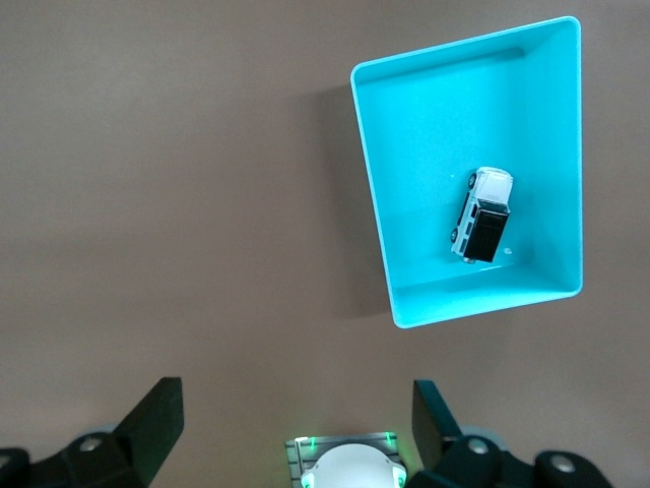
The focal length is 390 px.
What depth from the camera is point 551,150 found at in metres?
0.483

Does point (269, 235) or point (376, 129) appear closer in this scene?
point (376, 129)

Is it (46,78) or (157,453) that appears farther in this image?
(46,78)

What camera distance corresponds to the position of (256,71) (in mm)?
502

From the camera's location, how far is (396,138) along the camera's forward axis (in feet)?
1.741

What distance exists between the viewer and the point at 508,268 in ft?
1.917

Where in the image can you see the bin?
[378,193]

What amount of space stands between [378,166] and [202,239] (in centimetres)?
27.1

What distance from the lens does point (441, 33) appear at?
492 mm

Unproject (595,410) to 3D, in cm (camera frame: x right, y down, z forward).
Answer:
(45.9, 28.1, 66.5)

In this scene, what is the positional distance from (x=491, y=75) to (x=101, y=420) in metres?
0.804

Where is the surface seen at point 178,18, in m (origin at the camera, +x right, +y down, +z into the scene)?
(-0.185, -0.281, 0.483)

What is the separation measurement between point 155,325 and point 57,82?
36.1 centimetres

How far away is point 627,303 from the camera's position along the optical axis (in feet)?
1.989

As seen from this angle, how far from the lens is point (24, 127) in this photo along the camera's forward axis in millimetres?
519

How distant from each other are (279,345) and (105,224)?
0.314 meters

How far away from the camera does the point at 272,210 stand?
55.7cm

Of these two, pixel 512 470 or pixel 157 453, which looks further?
pixel 157 453
